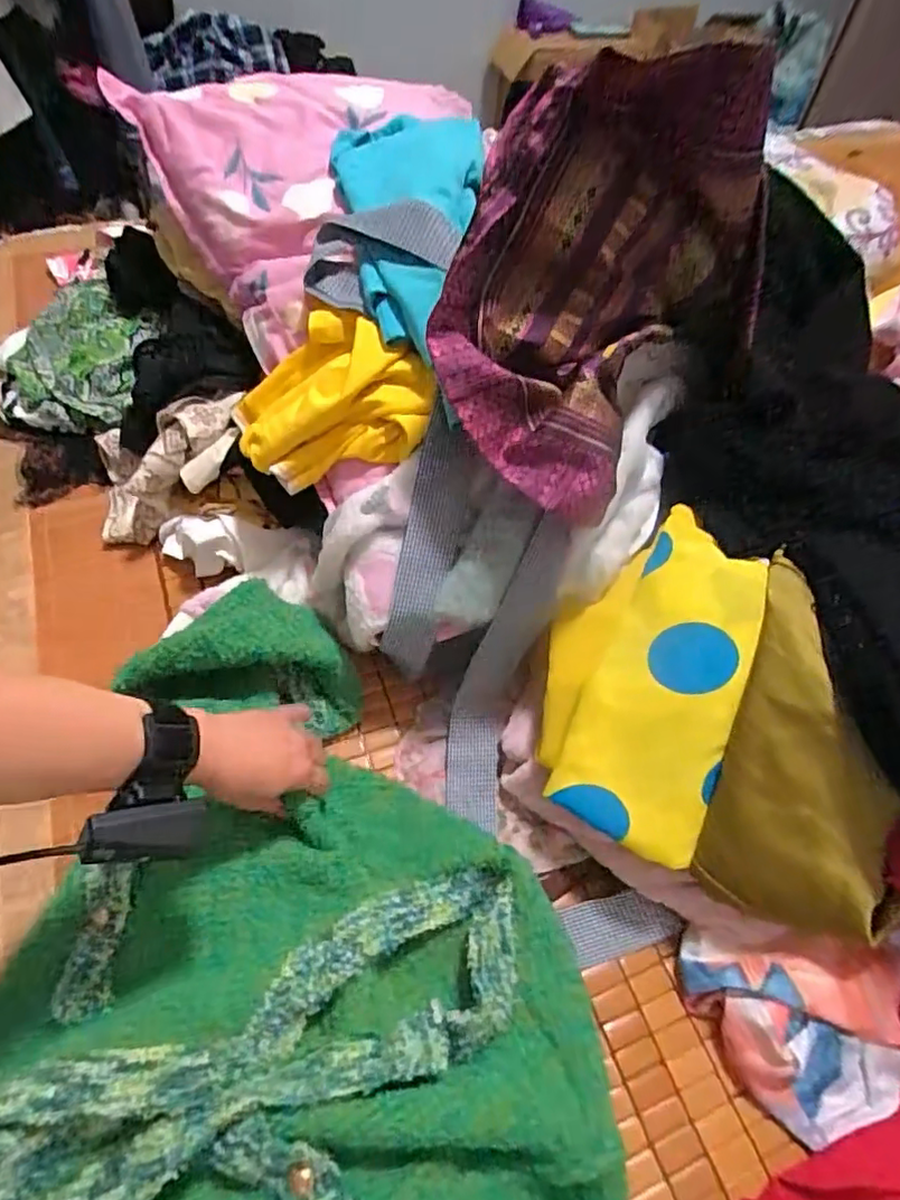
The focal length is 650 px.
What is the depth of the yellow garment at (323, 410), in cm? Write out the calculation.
Endpoints: (402, 347), (290, 494)
True span ≈ 16.8 cm
Span in pixels = √((402 − 290)² + (494 − 347)²) = 185 px
Distance = focal length × true span ÷ span in pixels = 650 × 16.8 ÷ 185 = 59.0 cm
